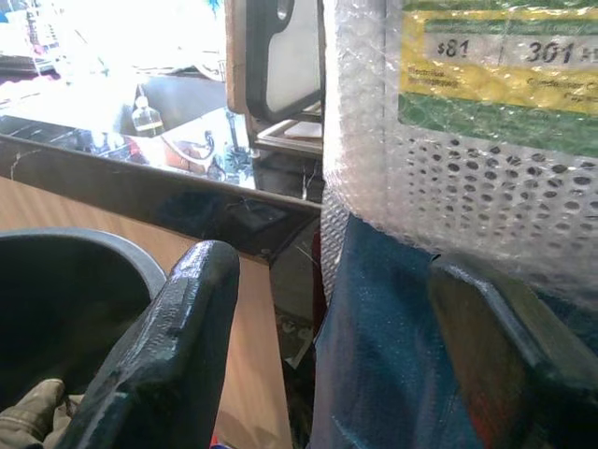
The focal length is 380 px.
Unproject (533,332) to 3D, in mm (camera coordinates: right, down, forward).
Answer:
(40, 19, 64)

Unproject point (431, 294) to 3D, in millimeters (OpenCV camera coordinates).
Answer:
(37, 20, 105)

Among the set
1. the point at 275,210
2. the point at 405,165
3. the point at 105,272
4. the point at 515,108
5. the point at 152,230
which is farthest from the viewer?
the point at 152,230

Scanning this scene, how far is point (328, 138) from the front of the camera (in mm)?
231

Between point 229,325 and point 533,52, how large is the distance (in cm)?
12.6

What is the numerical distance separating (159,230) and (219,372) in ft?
1.81

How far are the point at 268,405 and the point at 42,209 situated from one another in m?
0.62

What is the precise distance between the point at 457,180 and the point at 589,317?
0.08m

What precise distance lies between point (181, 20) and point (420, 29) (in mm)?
1019

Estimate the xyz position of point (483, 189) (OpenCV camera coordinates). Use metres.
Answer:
(0.078, -0.013, 0.158)

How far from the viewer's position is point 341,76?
181mm

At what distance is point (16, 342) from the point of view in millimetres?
293

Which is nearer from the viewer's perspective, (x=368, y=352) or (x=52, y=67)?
(x=368, y=352)

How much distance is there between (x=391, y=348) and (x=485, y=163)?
0.16 meters

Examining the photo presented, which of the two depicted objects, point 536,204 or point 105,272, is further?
point 105,272

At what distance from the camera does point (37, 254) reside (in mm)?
261

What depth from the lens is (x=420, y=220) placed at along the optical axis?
0.617ft

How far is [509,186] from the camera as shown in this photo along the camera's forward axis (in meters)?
0.15

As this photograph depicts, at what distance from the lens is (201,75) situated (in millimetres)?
1002

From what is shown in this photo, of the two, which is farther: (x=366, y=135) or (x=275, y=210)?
(x=275, y=210)

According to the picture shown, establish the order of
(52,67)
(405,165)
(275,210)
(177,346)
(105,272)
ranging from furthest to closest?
(52,67)
(275,210)
(105,272)
(405,165)
(177,346)

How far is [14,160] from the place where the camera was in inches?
29.95

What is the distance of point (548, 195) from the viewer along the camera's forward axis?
143mm
